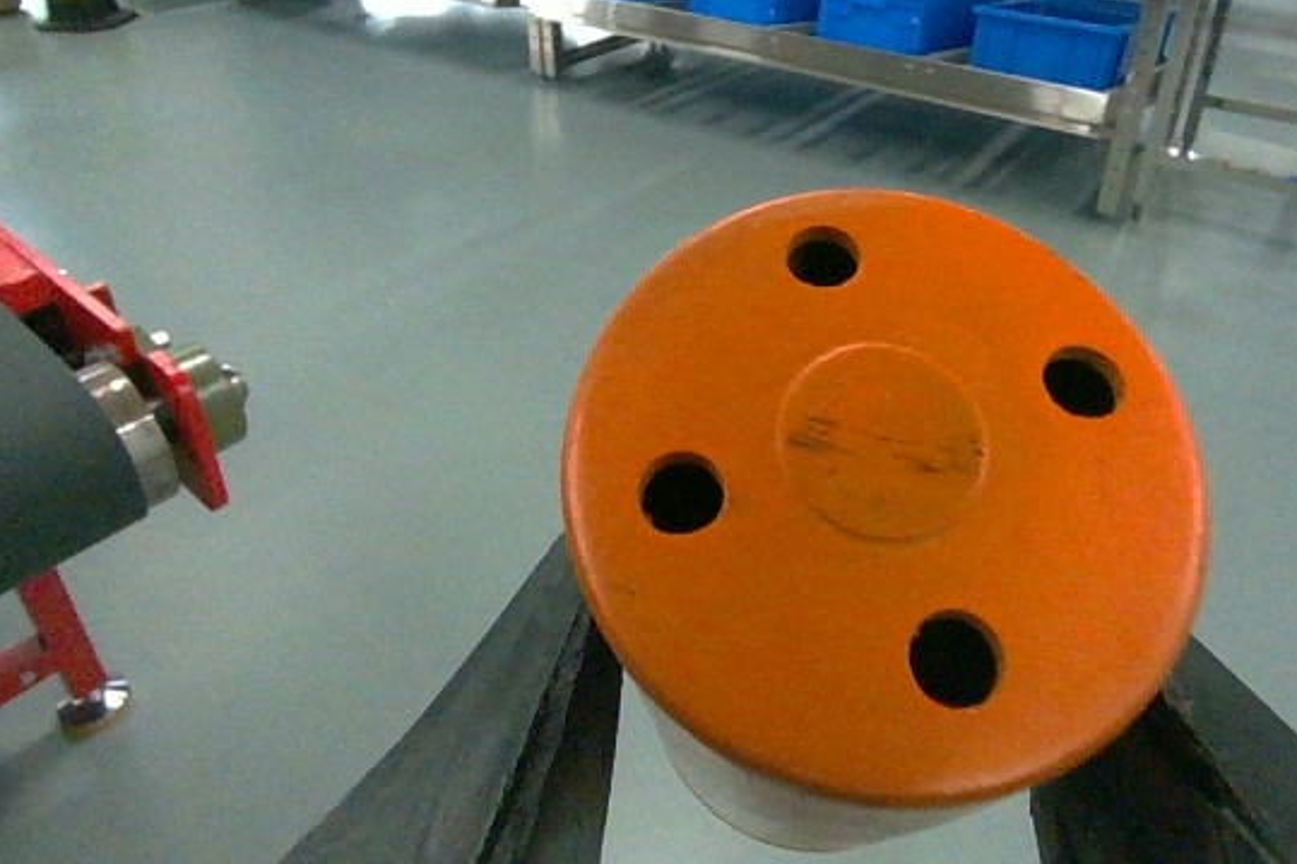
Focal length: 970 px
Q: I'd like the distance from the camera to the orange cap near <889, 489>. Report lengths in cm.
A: Around 6.5 centimetres.
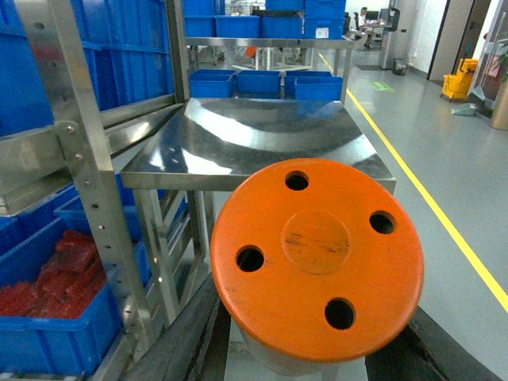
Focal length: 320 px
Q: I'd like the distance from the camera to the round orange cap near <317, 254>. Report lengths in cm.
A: Around 6.5 centimetres.
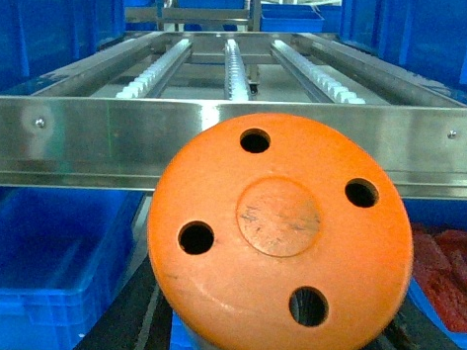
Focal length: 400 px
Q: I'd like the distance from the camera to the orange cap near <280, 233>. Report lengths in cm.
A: Around 6.4 centimetres.
